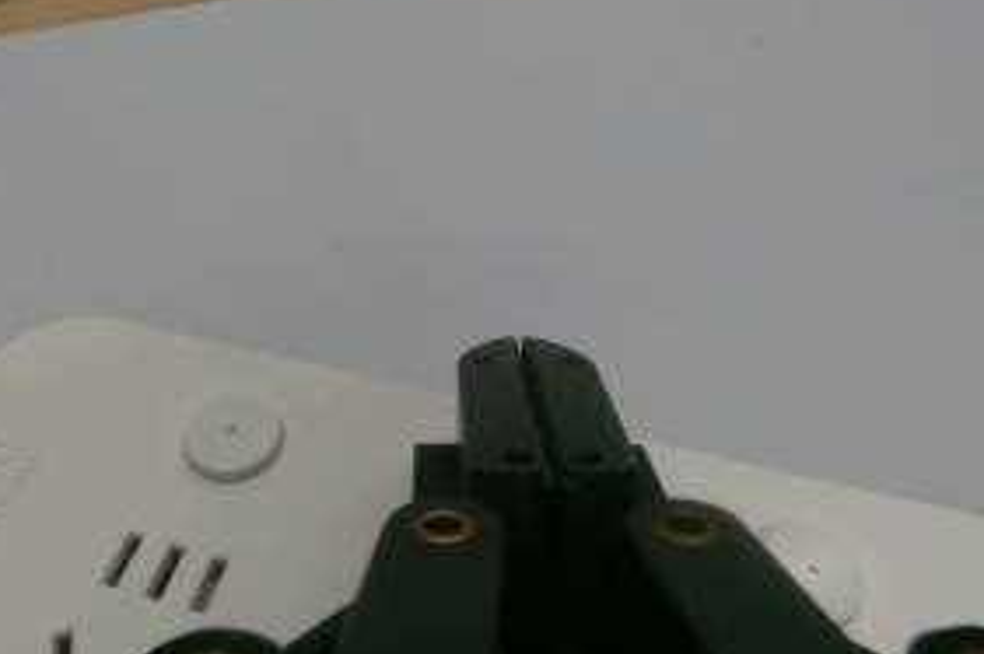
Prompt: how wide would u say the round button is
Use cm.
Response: 1.4 centimeters

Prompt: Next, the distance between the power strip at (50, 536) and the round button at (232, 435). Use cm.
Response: 2.8 centimeters

